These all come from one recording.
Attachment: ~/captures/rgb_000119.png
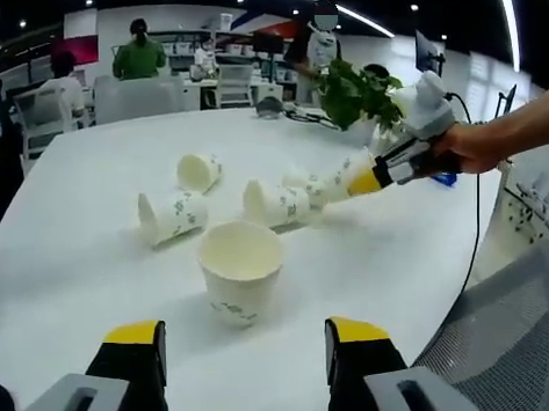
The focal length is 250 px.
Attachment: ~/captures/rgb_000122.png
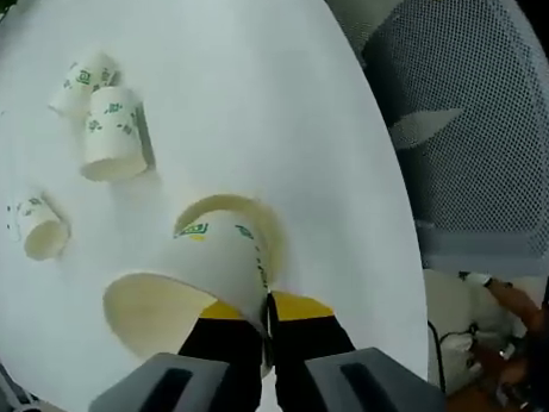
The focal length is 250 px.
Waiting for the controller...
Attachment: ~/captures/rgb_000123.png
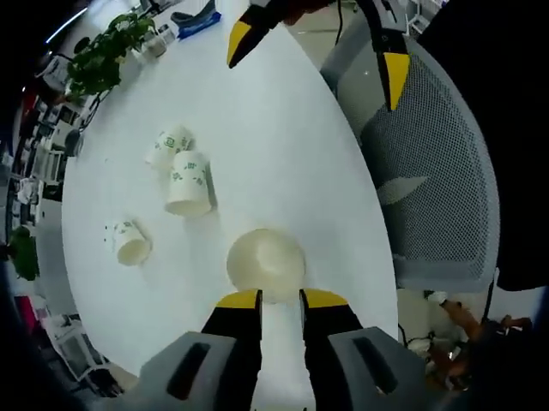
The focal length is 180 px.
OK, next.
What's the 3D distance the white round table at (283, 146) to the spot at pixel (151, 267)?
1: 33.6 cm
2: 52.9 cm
1

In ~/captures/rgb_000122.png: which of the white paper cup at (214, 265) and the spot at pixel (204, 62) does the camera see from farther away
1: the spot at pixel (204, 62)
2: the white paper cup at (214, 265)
1

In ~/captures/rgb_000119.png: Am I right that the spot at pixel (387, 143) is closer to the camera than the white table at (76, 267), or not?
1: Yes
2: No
2

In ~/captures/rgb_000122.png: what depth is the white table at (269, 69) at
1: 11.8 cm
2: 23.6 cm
2

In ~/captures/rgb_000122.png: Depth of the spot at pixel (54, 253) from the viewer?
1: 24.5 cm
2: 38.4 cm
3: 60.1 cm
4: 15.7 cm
1

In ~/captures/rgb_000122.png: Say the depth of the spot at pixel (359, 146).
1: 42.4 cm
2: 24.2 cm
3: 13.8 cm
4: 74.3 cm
2

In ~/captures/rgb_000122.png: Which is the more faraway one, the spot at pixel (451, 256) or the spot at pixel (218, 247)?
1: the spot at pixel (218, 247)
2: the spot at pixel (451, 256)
2

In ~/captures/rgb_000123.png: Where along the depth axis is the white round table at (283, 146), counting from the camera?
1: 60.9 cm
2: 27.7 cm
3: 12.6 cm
2

